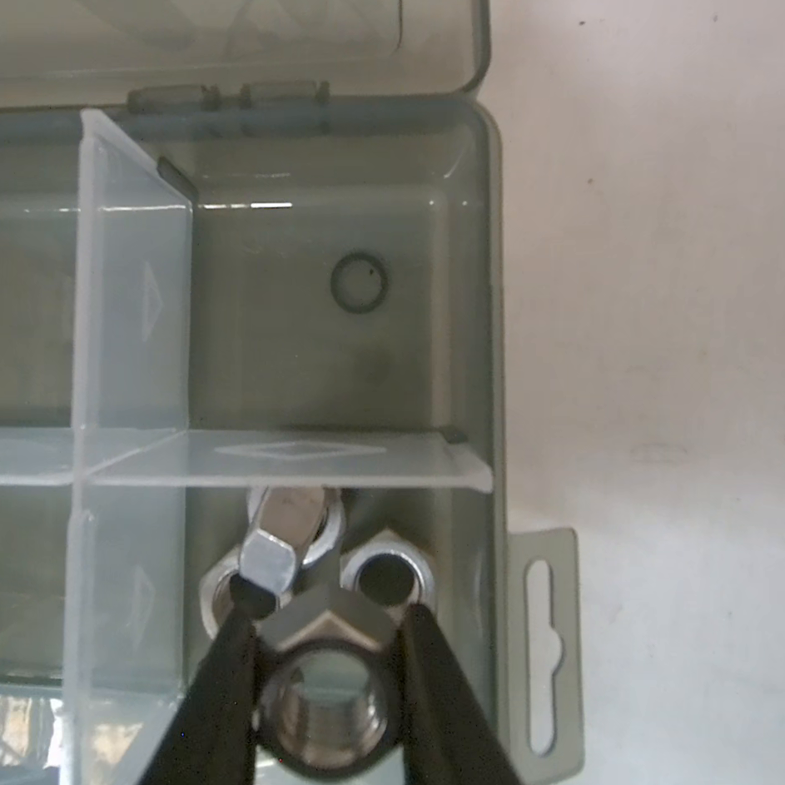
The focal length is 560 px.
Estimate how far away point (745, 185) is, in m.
0.15
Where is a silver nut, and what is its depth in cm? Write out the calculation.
Location: (385, 551)
Endpoints: (354, 549), (435, 603)
Size in the image = sqrt((435 - 354)^2 + (603 - 549)^2) = 97 px
Physical size: about 2.4 cm
Distance = focal length * physical size / size in the image = 560 * 2.4 / 97 = 13.9 cm
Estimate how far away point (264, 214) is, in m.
0.15
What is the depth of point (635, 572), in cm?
14.2
